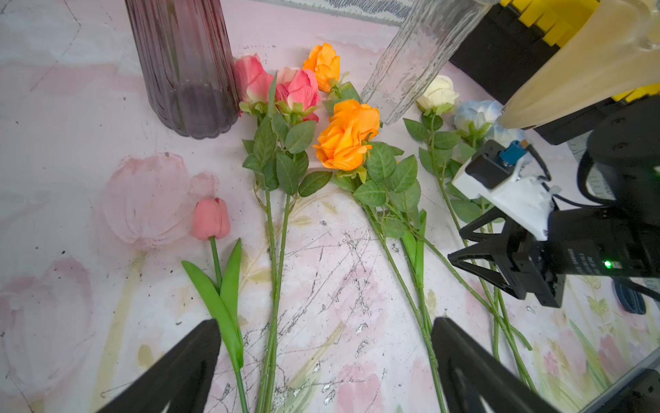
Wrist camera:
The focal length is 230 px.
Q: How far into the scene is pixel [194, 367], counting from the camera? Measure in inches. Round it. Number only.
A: 3
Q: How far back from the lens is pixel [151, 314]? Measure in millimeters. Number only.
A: 227
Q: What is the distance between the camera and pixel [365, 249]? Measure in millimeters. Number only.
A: 319
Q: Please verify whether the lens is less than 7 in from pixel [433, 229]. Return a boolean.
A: false
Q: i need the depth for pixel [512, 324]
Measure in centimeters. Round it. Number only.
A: 35
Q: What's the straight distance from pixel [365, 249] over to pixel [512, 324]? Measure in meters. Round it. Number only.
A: 0.26
